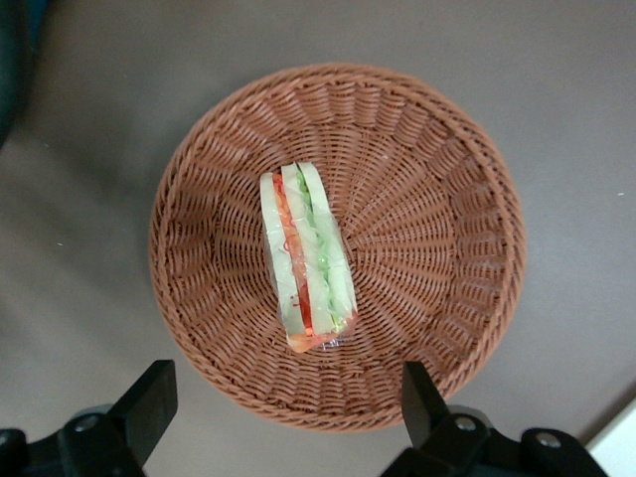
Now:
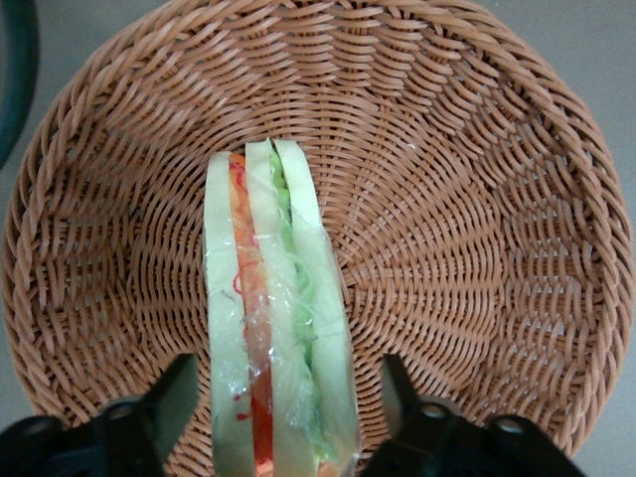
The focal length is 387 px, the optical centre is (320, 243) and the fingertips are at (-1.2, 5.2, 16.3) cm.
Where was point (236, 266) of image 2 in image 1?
[284, 237]
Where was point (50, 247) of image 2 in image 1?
[173, 239]
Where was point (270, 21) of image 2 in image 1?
[290, 95]
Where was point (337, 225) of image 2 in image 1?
[341, 211]
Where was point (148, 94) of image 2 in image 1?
[222, 144]
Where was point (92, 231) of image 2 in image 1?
[193, 228]
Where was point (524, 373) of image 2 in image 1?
[470, 296]
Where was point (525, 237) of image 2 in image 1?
[463, 208]
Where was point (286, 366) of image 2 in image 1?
[315, 281]
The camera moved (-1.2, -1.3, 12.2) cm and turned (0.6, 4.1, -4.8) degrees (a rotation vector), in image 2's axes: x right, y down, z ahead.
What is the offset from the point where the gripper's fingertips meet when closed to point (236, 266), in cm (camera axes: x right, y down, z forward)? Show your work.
Same point in image 1: (284, 237)
Lens distortion: small
Without the rotation = (284, 237) rotated by (-0.6, -4.1, 4.8) degrees = (256, 237)
Disparity in y = 237 − 266 = -29 px
Pixels from centre = 237 − 243 = -6 px
Depth = (focal length × move down − pixels from centre × move ahead) ÷ disparity = (387 × (-1.3) − (-6) × 12.2) ÷ (-29) = (-503.1 − (-73.2)) ÷ (-29) = -429.9 ÷ (-29) = 14.8 cm
Right of the camera = (x − centre x) × depth ÷ focal length = (236 − 320) × 14.8 ÷ 387 = -3.2 cm
Down from the camera = (y − centre y) × depth ÷ focal length = (266 − 243) × 14.8 ÷ 387 = 0.9 cm
Offset = (right, down, depth) − fingertips = (-3.2, 0.9, 14.8) − (-1.2, 5.2, 16.3) = (-2.0, -4.3, -1.5) cm
Between the fingers? no
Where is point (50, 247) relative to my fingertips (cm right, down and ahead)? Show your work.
Same point in image 1: (173, 239)
Lens distortion: small
Without the rotation = (173, 239) rotated by (-0.6, -4.1, 4.8) degrees = (141, 229)
Disparity in x = 141 − 50 = 91 px
Pixels from centre = 141 − 320 = -179 px
Depth = (focal length × move right − pixels from centre × move ahead) ÷ disparity = (387 × (-1.2) − (-179) × 12.2) ÷ 91 = (-464.4 − (-2183.8)) ÷ 91 = 1719.4 ÷ 91 = 18.9 cm
Right of the camera ≈ -13.4 cm
Down from the camera ≈ 0.2 cm
Offset = (right, down, depth) − fingertips = (-13.4, 0.2, 18.9) − (-1.2, 5.2, 16.3) = (-12.2, -5.0, 2.6) cm
Between the fingers? no
